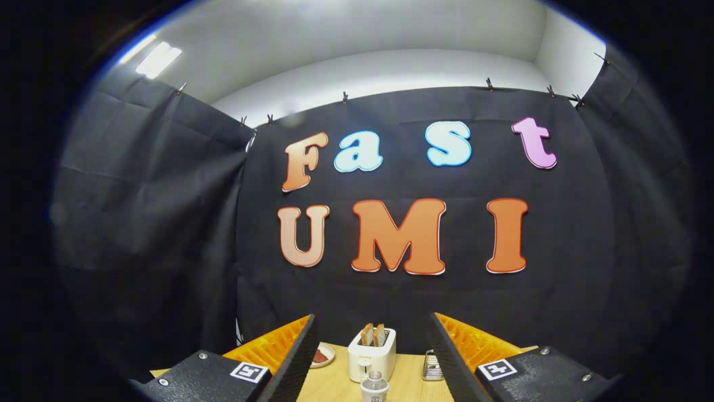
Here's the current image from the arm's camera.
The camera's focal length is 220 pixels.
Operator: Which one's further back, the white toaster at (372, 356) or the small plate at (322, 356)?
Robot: small plate
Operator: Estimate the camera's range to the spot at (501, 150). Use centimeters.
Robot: 69.6
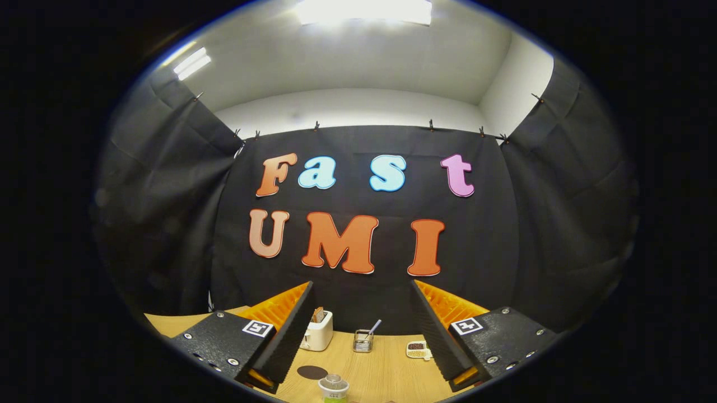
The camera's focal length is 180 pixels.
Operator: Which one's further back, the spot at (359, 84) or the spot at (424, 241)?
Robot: spot at (359, 84)
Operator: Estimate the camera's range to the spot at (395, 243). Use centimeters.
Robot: 76.7
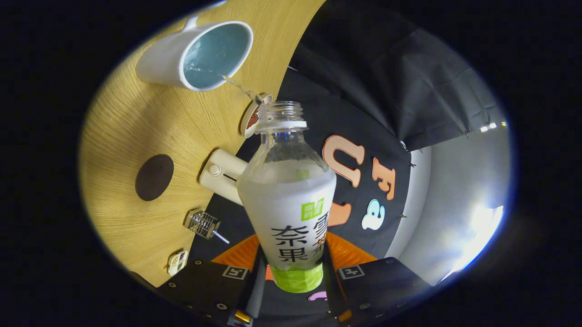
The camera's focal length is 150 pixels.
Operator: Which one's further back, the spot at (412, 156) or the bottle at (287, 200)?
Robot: spot at (412, 156)
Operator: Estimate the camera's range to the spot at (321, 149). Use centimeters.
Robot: 79.0
